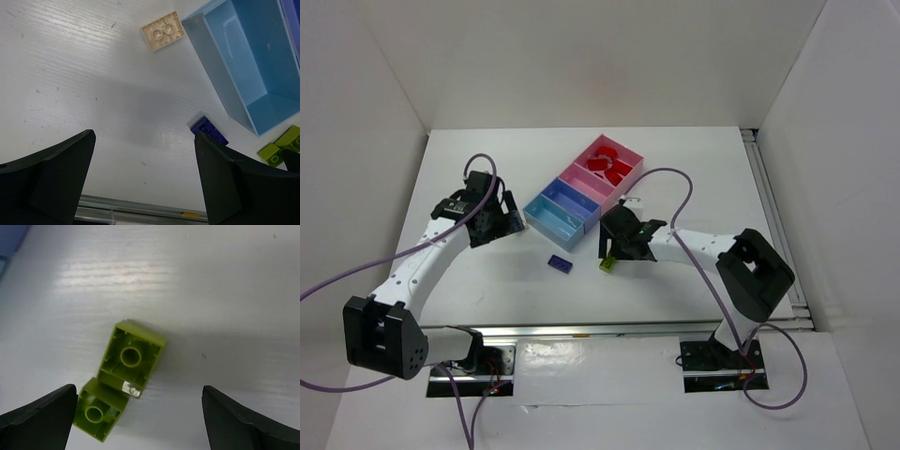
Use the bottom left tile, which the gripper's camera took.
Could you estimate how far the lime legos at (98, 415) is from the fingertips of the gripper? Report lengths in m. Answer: roughly 0.041 m
